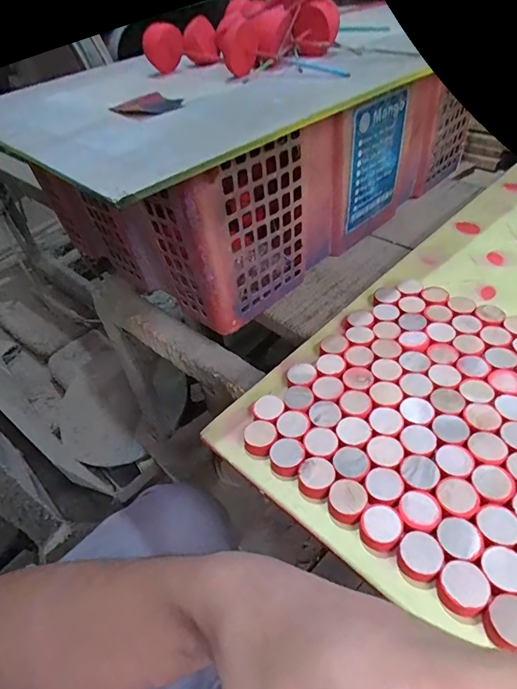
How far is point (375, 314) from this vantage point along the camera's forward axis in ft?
1.188

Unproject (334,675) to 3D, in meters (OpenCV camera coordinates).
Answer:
(0.020, 0.088, 0.114)

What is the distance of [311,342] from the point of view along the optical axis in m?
0.355

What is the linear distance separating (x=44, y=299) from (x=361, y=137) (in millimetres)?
1212

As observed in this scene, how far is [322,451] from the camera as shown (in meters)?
0.270

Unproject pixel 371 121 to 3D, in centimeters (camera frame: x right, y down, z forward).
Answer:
(10.2, -20.0, 38.5)

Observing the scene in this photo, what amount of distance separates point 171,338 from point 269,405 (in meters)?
0.163

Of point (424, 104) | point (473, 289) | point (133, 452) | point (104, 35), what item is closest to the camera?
point (473, 289)

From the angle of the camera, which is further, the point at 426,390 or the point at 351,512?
the point at 426,390

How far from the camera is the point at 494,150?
1273 mm

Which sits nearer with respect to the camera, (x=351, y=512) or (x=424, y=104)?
(x=351, y=512)

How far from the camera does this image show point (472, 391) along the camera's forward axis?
28.9 cm

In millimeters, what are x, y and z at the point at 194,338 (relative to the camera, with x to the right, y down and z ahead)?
(-63, -6, 422)

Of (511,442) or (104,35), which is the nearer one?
(511,442)

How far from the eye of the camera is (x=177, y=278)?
381mm

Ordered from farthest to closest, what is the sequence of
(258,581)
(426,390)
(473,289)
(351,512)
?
(473,289), (426,390), (351,512), (258,581)

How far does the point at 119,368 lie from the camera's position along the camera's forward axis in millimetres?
1055

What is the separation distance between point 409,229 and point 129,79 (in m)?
0.365

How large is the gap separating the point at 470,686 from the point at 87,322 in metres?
1.303

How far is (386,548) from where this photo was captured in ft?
0.748

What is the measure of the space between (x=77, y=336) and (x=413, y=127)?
1081 millimetres

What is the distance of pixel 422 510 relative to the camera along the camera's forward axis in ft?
0.772

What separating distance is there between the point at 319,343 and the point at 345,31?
0.316 m
